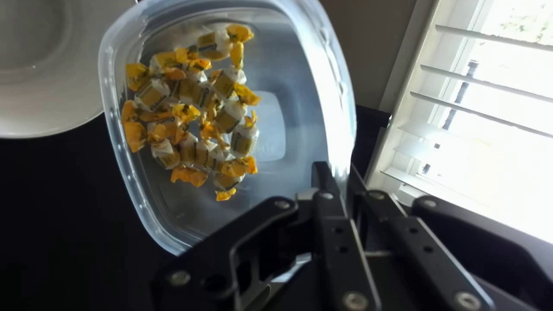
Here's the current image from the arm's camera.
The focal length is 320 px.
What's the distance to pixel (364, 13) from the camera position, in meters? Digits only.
0.700

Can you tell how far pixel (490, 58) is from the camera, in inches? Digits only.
26.1

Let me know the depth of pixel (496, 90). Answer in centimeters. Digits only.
67.2

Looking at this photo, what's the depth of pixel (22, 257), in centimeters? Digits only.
35.2

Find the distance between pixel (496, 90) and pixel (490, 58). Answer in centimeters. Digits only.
6.8

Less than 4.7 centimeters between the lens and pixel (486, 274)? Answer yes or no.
no

